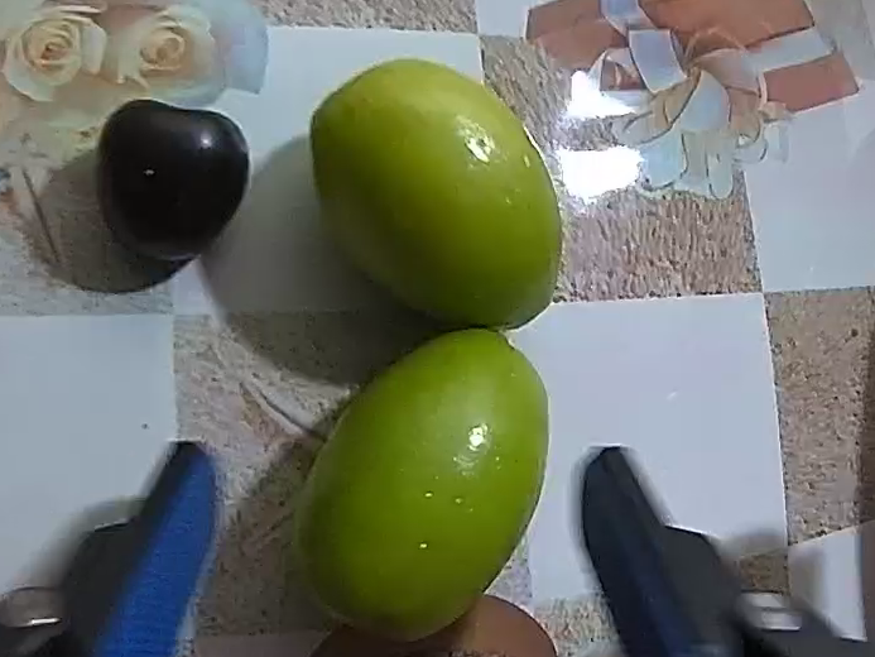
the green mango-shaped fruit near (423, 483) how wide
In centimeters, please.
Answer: 3.6 cm
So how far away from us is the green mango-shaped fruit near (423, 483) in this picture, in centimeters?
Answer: 11.4 cm
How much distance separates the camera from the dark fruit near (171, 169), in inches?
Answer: 5.1 in
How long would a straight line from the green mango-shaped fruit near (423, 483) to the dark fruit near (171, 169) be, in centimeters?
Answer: 6.7 cm
